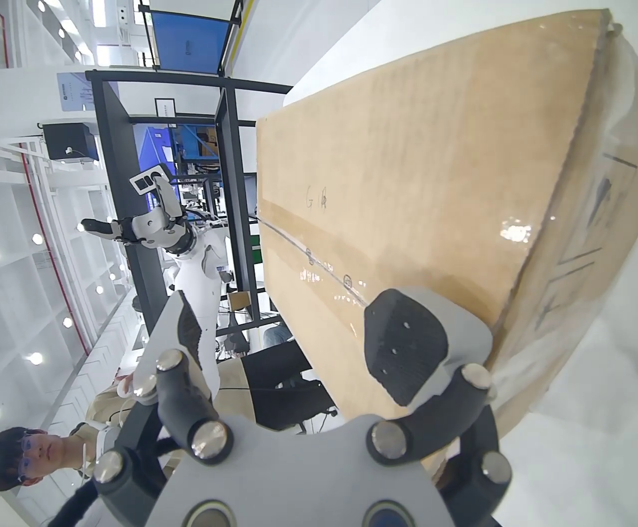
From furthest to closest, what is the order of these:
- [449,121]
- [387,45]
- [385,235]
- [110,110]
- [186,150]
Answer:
[186,150] → [110,110] → [387,45] → [385,235] → [449,121]

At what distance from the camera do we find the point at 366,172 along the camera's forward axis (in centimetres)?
13.3

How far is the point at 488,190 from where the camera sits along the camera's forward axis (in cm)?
8.1

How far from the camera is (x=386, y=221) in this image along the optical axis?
0.13 m

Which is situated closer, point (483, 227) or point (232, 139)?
point (483, 227)

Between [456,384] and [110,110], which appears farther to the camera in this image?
[110,110]

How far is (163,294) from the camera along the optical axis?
890 millimetres

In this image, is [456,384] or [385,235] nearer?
[456,384]

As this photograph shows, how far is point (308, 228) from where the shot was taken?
0.21 meters

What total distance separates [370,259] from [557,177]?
0.302 ft

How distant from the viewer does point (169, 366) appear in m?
0.07

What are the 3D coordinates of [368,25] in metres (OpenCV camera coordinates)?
(0.068, -0.327, 0.310)

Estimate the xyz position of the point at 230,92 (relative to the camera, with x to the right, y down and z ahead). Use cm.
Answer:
(-24.2, -46.5, 63.0)

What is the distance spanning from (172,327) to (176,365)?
0.02 m

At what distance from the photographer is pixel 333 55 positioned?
0.39 meters

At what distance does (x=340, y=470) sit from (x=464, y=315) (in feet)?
0.20

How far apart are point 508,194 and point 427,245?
0.122 feet

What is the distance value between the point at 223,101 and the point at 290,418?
1134 mm

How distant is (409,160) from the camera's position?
0.11 m

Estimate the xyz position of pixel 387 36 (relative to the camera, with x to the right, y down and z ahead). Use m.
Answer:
(0.086, -0.284, 0.284)

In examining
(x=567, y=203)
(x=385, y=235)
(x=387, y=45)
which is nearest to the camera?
(x=567, y=203)

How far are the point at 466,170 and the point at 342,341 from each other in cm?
14.7

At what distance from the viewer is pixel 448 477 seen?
0.06 meters
